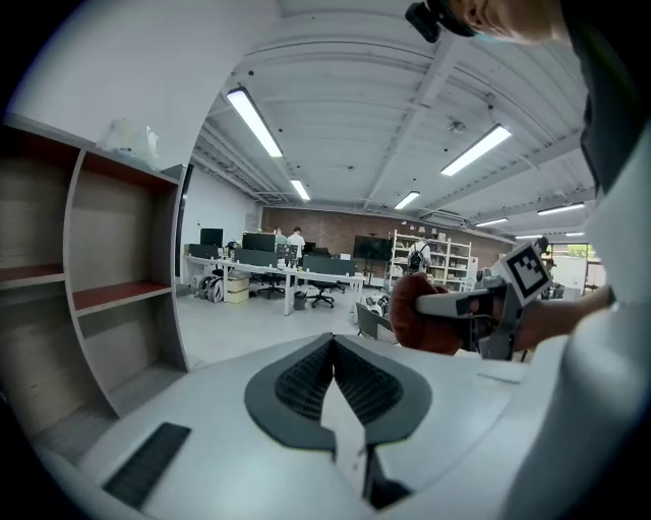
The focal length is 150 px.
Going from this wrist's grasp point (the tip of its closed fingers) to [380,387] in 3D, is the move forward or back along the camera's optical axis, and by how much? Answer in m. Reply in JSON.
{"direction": "back", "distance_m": 0.050}

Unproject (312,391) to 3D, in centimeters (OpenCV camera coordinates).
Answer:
(-1.0, 8.3, 7.8)

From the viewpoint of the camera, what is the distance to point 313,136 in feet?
7.29

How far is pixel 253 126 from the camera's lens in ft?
4.66

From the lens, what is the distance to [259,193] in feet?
15.42

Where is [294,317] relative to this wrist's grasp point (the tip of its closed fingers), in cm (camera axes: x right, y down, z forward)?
(-60.4, 95.8, 240.7)

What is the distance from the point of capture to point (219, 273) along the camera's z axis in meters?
3.01

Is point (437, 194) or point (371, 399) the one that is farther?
point (437, 194)

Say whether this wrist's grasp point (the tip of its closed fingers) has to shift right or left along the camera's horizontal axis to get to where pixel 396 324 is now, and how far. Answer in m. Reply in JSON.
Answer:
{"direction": "right", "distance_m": 0.087}

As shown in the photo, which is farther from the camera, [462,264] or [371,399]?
[462,264]

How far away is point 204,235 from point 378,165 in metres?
4.02

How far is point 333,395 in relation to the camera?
1002mm

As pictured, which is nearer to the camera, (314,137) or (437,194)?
(314,137)

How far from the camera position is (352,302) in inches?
132.72

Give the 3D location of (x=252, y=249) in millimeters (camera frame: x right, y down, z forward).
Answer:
(-1382, -175, 2613)

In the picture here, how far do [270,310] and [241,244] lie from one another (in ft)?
4.52

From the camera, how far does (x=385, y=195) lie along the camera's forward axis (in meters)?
4.36

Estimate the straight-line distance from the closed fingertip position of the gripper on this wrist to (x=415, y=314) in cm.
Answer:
14.2

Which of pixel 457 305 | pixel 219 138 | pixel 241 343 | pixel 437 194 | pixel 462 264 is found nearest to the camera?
pixel 457 305

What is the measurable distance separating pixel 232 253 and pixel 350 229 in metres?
3.65

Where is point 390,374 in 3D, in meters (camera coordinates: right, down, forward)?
(0.027, 0.052, 0.056)

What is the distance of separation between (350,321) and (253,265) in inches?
77.83

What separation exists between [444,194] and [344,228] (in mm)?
3244

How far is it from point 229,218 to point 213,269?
1748 mm

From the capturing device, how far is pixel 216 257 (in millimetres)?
2664

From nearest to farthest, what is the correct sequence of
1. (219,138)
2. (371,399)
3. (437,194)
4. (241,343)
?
(371,399)
(241,343)
(219,138)
(437,194)

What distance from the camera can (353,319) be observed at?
2674mm
